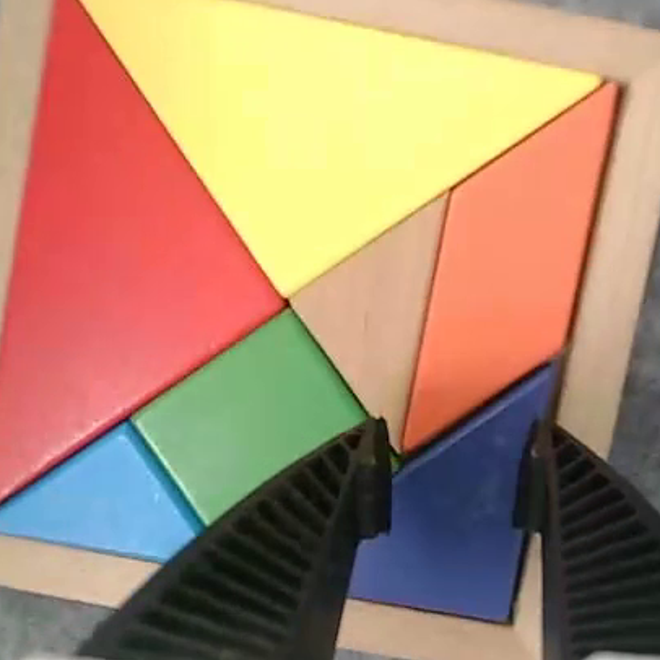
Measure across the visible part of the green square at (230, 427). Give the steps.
Real span ≈ 3.5 cm
Edges: (167, 470), (328, 362)
Span in the image = √((328 - 167)² + (470 - 362)²) = 194 px
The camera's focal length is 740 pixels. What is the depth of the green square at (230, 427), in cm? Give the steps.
Depth = focal length · real span / span in the image = 740 · 3.5 / 194 = 13.4 cm
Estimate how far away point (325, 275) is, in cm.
13.2
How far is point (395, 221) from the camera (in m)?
0.13
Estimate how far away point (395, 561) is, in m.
0.14
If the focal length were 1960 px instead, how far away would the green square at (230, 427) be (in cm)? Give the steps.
Depth = focal length · real span / span in the image = 1960 · 3.5 / 194 = 35.4 cm
